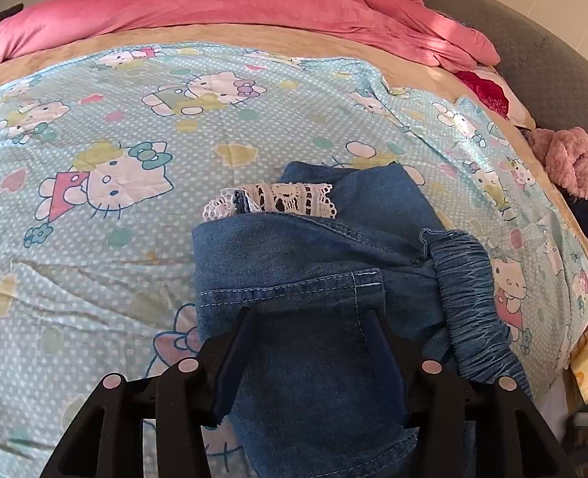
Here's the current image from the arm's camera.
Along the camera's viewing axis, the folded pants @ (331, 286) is 11.6 cm out.
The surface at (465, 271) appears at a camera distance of 12.8 cm.
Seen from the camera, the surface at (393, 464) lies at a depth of 8.3 cm.
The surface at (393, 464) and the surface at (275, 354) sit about 7.7 cm from each other.
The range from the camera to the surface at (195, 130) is 21.4 cm.
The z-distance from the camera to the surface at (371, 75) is 34.6 cm.
